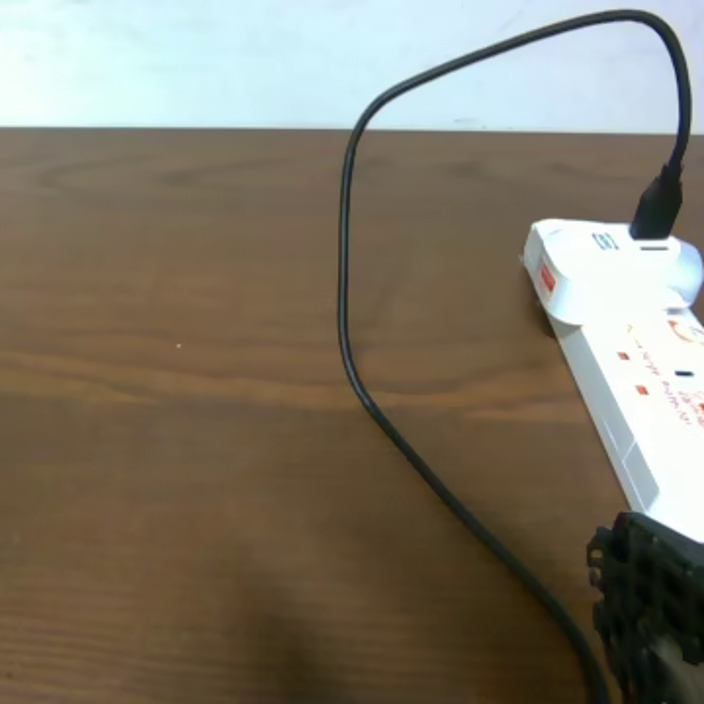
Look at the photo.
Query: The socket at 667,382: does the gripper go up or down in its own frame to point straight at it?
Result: Down.
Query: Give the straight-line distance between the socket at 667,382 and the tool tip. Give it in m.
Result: 0.245 m.
